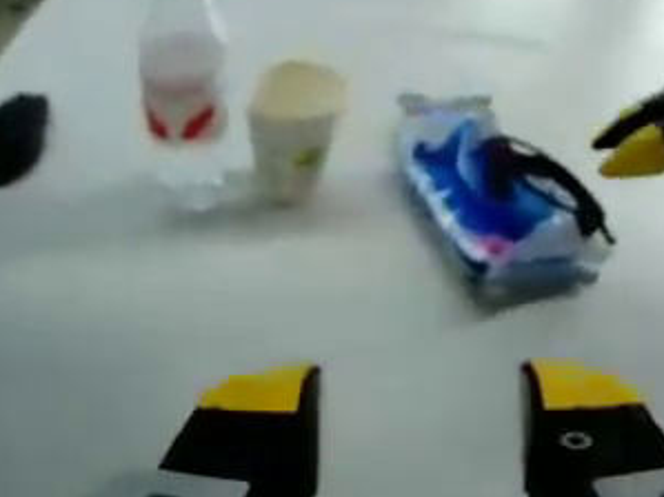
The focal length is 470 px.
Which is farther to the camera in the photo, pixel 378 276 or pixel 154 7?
pixel 378 276

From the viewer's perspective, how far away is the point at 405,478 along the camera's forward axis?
22.3 cm

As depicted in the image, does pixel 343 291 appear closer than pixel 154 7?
No

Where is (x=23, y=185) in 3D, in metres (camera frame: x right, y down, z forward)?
(-0.245, -0.035, 0.310)

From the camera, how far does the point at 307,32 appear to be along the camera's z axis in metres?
0.515

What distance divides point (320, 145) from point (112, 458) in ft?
0.749

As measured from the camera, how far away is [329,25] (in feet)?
1.753

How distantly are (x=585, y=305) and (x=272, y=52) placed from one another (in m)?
0.393

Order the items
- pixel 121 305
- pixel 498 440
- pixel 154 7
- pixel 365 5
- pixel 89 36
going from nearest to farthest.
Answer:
pixel 154 7, pixel 498 440, pixel 121 305, pixel 89 36, pixel 365 5

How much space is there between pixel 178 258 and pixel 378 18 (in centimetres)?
44.1

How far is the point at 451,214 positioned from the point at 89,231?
0.835 feet

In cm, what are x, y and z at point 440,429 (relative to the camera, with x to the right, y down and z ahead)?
(5.5, 10.1, 24.2)

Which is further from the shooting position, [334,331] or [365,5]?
[365,5]

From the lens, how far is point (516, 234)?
1.002ft

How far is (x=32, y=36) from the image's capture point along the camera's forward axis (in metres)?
0.448

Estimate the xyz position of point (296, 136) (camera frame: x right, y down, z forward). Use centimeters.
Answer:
(-2.3, -6.8, 28.5)

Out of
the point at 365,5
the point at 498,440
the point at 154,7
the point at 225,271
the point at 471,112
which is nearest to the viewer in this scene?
the point at 154,7

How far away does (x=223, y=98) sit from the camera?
0.265 meters

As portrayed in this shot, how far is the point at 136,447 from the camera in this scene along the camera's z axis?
21.6cm

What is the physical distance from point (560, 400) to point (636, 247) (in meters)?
0.332

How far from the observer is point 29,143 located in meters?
0.320

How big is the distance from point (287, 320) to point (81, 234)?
0.155 m

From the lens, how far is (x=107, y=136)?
1.175 feet
